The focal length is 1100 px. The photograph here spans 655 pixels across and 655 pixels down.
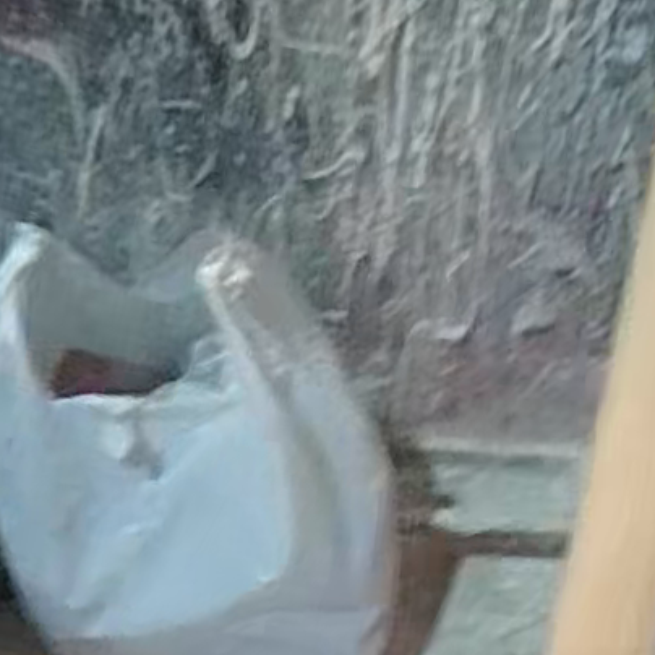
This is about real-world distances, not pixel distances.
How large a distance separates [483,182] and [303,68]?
0.106m

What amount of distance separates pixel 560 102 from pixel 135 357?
0.827 ft

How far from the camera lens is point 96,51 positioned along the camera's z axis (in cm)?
49.6

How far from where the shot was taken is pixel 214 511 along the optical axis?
1.594 feet

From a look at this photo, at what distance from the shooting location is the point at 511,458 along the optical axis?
2.151 feet

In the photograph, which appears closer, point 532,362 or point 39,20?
point 39,20

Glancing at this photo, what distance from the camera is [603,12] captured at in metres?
0.469

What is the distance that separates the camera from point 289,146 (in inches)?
20.44

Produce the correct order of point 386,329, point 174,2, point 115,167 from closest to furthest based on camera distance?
point 174,2 → point 115,167 → point 386,329

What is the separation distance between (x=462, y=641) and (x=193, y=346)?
8.37 inches

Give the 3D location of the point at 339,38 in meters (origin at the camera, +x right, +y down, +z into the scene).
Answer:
(0.005, -0.127, 0.478)

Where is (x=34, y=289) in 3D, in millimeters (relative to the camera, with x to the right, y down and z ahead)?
(-151, -20, 563)

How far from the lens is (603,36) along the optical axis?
47.6cm

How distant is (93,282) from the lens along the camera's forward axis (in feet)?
1.816

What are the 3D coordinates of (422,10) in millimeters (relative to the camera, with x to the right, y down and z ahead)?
(40, -136, 466)

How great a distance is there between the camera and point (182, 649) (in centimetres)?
51.3

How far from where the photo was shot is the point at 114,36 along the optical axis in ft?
1.618

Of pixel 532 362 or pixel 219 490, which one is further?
pixel 532 362

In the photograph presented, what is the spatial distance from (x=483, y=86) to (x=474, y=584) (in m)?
0.280

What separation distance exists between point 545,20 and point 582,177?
0.088 meters

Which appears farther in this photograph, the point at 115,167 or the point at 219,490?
the point at 115,167

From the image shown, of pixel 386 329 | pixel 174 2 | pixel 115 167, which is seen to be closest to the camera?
pixel 174 2

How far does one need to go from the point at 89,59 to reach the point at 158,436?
6.89 inches
